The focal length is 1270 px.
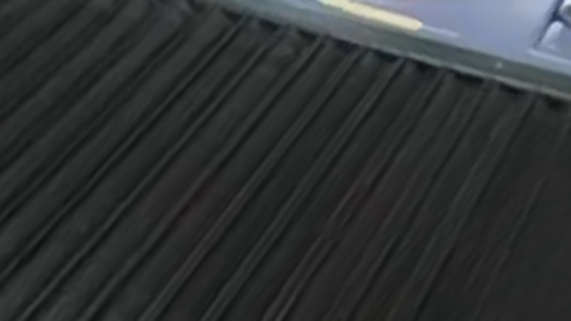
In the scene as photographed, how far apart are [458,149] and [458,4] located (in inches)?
8.83

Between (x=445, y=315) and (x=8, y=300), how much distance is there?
0.34m

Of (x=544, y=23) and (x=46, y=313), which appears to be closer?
(x=46, y=313)

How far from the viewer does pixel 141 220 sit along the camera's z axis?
1.06m

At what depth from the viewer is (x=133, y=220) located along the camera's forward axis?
1.06m

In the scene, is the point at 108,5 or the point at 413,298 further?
the point at 108,5

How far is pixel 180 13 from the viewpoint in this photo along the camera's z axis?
127.8cm

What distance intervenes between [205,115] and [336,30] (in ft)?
0.55

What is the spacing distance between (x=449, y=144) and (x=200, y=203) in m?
0.25

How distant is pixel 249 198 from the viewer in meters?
1.10

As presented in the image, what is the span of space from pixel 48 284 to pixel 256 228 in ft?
0.61

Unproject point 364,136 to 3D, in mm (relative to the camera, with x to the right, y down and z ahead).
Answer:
(73, -22, 1178)

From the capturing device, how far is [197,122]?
1165 millimetres

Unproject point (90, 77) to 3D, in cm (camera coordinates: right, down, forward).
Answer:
(-18.5, -7.8, 121.5)

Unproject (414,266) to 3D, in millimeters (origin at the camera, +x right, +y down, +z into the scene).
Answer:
(105, 86, 1027)

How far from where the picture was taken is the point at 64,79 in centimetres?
120.2

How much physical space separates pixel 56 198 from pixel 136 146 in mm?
97

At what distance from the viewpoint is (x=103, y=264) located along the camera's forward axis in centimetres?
100.2

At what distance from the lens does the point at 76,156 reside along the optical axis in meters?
1.11

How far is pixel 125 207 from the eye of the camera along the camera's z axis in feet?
3.50
